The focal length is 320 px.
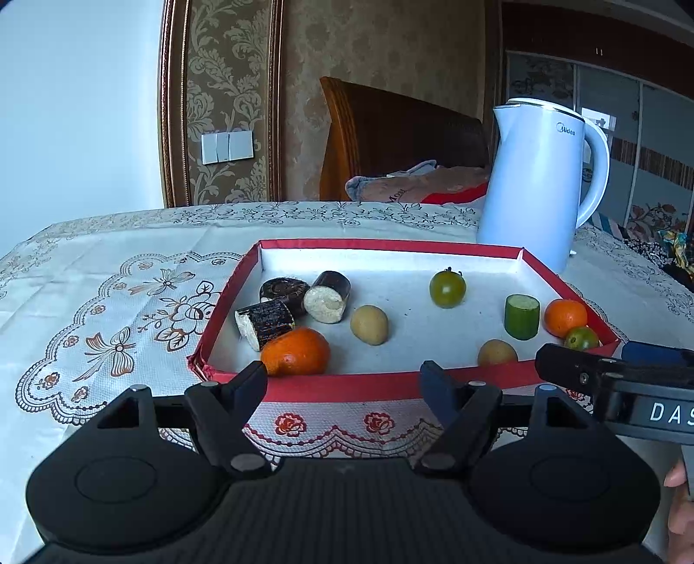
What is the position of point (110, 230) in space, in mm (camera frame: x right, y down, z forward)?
(-424, -106, 474)

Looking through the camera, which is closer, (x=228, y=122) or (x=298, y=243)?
(x=298, y=243)

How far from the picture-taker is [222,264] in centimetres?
36.5

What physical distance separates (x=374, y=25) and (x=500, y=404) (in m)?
1.658

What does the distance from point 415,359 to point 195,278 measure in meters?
0.246

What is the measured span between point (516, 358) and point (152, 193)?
919mm

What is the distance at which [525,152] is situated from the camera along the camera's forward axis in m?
0.349

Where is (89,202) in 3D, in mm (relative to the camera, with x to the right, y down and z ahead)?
(-707, -240, 675)

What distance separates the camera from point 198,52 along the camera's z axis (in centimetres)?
66.2

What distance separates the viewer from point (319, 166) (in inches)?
48.96

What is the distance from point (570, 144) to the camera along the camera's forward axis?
0.316 meters

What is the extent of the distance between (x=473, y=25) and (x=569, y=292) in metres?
2.726

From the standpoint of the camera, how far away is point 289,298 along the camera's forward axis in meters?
0.261

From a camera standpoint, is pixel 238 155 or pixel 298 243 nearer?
pixel 298 243

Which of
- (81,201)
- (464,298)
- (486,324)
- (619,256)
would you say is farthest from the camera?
(81,201)

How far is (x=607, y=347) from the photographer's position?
0.195 m

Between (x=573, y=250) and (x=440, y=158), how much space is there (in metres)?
1.435

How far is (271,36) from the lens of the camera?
0.801m

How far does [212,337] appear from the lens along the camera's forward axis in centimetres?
20.6

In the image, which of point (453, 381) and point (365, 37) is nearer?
point (453, 381)

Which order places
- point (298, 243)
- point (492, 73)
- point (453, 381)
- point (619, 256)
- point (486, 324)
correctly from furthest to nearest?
1. point (492, 73)
2. point (619, 256)
3. point (298, 243)
4. point (486, 324)
5. point (453, 381)

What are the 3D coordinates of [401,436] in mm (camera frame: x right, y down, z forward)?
(33, 86, 175)

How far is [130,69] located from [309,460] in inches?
38.44
